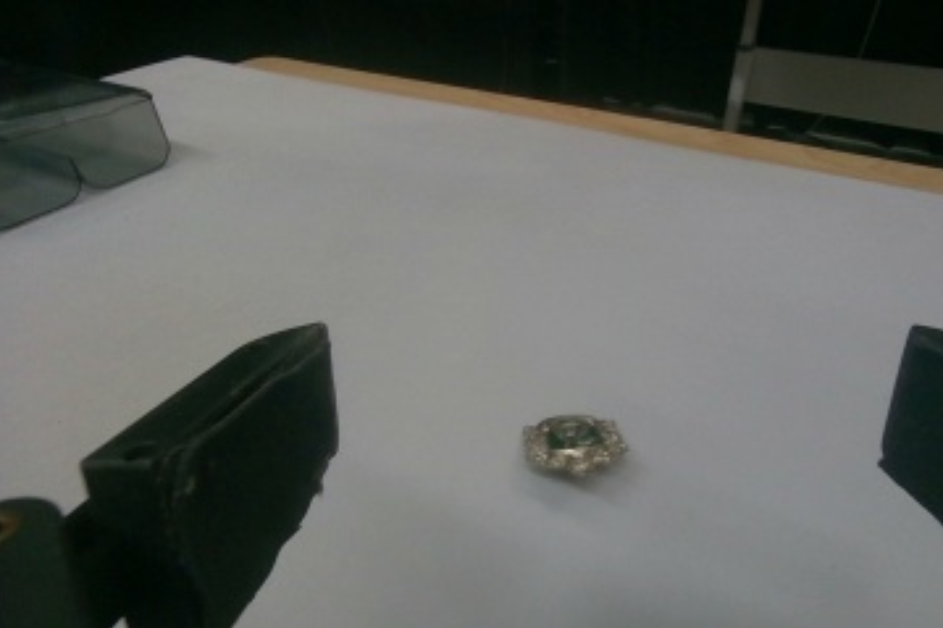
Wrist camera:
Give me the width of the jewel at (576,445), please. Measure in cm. 3.5 centimetres.
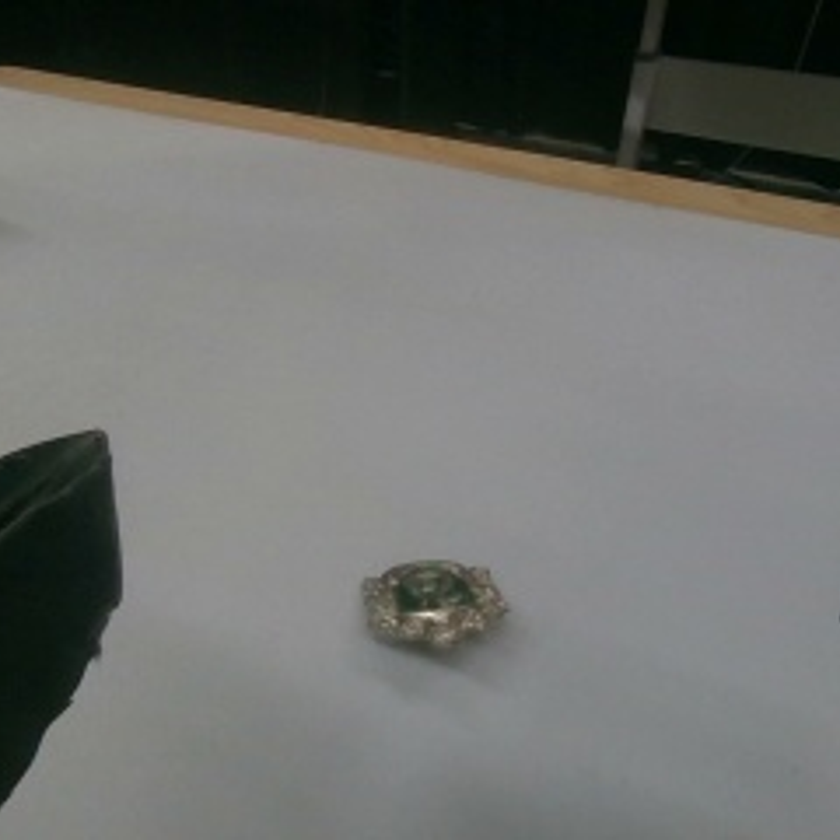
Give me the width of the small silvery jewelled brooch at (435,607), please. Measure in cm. 3.5 centimetres.
